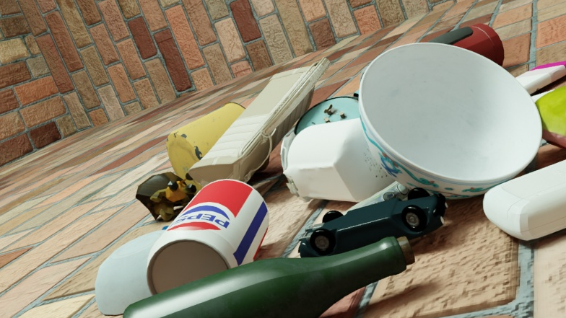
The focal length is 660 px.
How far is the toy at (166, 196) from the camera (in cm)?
80.5
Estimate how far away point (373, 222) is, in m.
0.461
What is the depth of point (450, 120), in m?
0.497
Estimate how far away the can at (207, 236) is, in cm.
52.3
